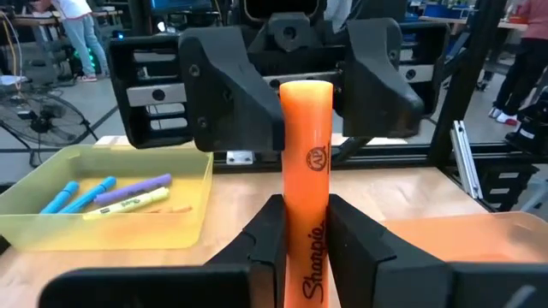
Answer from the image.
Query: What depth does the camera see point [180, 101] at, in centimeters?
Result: around 14.9 cm
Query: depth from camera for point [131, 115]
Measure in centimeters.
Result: around 14.6 cm
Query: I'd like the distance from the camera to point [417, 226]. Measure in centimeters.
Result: around 33.9 cm
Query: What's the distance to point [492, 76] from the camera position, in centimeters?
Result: around 407.8 cm
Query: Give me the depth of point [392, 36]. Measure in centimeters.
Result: around 14.2 cm
